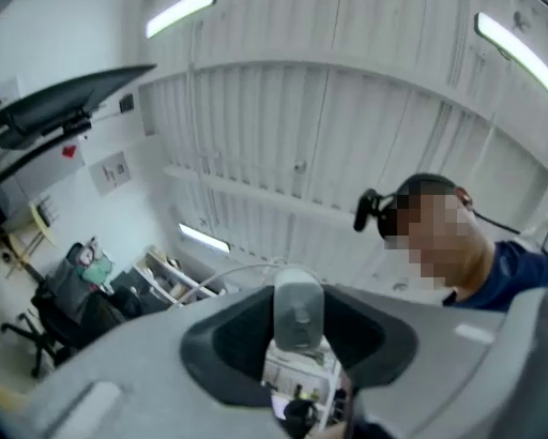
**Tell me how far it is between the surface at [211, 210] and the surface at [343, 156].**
~236.7 cm.

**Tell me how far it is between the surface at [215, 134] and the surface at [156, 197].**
~180.8 cm.

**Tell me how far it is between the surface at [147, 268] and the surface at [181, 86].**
~318.2 cm.

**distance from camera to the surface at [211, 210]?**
~288.2 cm.

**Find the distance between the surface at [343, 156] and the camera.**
~147.8 cm.

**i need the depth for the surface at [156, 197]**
~275.9 cm.

